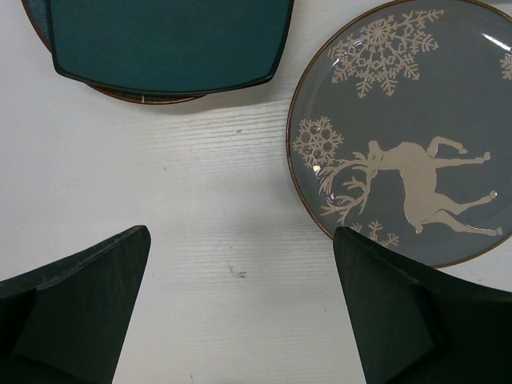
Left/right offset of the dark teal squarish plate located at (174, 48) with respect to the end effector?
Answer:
left by 52 mm
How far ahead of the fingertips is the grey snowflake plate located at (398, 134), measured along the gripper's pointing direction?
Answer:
122 mm
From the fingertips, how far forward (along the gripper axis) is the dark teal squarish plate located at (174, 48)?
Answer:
145 mm
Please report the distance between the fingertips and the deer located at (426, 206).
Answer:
187 mm
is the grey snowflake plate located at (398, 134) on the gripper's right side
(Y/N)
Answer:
Y
